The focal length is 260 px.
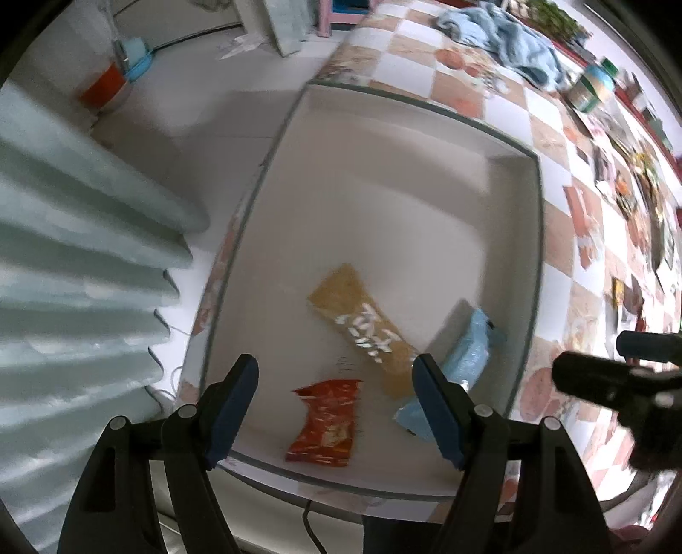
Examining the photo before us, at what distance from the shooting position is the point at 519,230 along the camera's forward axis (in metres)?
0.184

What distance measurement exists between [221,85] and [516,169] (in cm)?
138.4

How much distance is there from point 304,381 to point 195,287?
0.782 m

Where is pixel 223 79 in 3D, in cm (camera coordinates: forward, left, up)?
(92.4, 57.0, 107.7)

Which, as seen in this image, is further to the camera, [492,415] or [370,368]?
[370,368]

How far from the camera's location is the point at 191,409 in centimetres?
7.0

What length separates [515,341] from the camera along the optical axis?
0.161 m

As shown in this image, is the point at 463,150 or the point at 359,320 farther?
the point at 463,150

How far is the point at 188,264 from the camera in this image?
809mm

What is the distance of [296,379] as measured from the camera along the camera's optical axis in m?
0.184

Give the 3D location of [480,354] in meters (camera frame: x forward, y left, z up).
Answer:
(0.167, -0.105, -0.047)

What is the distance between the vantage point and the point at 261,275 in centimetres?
19.2

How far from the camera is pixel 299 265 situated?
0.192 meters

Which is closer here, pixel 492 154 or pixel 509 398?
pixel 509 398

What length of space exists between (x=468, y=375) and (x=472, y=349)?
19mm

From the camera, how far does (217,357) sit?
0.549ft

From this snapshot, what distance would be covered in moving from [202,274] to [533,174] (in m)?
0.904
